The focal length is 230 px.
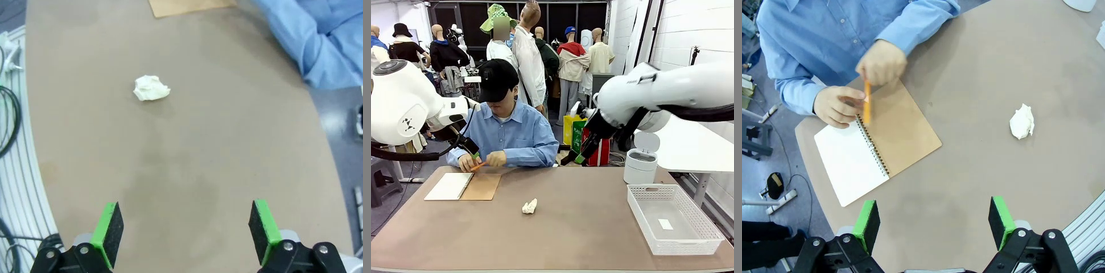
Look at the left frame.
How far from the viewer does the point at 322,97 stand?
1488mm

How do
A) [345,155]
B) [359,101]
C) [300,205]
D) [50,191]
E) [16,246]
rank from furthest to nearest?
[359,101], [345,155], [16,246], [300,205], [50,191]

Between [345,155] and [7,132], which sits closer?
[7,132]

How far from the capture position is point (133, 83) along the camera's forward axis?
16.79 inches

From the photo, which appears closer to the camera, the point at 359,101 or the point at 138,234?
the point at 138,234

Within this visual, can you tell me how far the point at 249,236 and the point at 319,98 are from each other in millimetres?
1485

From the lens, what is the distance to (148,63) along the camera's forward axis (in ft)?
1.435

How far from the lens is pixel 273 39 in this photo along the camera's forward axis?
1.585 feet

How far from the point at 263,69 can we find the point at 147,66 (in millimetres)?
246

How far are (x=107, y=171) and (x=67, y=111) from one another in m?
0.142

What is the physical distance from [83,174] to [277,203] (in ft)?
1.227

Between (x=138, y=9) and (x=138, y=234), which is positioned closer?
(x=138, y=234)

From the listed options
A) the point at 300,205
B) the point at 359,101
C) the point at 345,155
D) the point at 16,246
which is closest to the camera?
the point at 300,205

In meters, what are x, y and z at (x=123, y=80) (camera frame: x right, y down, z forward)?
(-0.113, -0.108, 0.426)

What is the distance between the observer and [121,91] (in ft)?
1.381

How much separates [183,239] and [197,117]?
0.225 m

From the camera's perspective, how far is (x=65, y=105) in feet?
1.330

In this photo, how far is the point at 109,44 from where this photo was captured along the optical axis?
0.437 m

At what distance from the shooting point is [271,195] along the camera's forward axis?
1.359 ft

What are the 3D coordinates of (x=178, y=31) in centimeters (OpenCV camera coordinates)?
(-0.9, -22.6, 45.8)

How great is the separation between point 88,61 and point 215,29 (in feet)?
0.925

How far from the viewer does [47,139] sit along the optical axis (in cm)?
39.0

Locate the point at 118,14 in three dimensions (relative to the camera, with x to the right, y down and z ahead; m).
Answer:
(-0.144, -0.273, 0.453)
